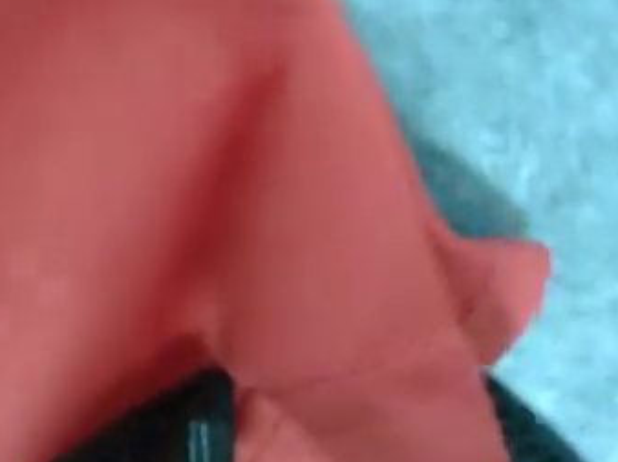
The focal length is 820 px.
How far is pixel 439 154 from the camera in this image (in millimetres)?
109

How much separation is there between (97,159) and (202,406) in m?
0.038

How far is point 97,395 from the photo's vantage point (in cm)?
11.9

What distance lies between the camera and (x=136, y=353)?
118 mm

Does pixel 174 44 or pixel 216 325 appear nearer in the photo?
pixel 174 44

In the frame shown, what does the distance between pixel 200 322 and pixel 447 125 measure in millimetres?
44

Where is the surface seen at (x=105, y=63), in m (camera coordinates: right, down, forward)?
(-0.025, -0.020, 0.099)

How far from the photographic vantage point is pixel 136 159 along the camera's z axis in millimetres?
104

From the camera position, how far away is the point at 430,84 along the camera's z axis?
0.346ft

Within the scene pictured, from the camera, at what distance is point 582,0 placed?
4.01 inches

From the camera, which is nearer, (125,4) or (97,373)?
(125,4)

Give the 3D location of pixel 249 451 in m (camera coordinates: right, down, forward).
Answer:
(-0.009, 0.033, 0.123)

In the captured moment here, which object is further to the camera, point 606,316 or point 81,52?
point 606,316

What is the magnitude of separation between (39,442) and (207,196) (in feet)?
0.149

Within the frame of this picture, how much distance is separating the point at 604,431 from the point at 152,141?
0.286ft

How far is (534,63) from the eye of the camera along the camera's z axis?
10.5 cm

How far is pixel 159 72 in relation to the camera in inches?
3.91

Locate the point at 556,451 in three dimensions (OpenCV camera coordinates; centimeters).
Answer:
(3.1, 2.8, 10.4)

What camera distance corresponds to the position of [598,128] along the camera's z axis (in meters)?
0.110

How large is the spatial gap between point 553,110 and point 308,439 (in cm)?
5.7
